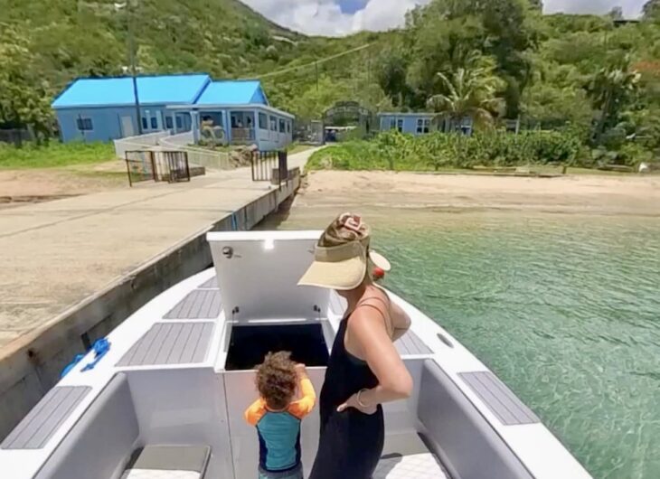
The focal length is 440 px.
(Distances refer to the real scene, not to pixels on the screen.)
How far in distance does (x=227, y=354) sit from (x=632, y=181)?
24589mm

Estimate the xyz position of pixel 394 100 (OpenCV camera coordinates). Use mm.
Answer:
(6341, -13614, 42719)

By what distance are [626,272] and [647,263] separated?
1165 millimetres

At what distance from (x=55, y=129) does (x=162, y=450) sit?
36.0 m

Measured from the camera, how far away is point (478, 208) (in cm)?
1577

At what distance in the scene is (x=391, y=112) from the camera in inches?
1542

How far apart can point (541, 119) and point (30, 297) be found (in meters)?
40.0

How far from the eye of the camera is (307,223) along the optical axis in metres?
13.0

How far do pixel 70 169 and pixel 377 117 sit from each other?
26.3 metres

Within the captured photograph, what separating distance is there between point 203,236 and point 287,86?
60.4 m

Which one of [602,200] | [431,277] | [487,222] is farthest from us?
[602,200]

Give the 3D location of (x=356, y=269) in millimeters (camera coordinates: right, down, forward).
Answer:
(83, 95, 1360)

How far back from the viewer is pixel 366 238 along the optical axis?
1.41 meters

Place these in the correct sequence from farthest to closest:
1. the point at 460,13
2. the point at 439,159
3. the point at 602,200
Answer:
1. the point at 460,13
2. the point at 439,159
3. the point at 602,200

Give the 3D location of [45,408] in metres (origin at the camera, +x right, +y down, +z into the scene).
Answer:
(-1.36, 0.81, 2.08)

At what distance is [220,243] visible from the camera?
2393 mm

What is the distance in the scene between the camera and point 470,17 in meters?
37.7

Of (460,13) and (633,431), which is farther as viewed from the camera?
(460,13)

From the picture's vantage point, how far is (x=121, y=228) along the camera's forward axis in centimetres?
689

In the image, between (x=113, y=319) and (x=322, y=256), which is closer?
(x=322, y=256)

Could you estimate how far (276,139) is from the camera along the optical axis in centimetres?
3161

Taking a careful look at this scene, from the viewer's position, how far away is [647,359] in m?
5.01
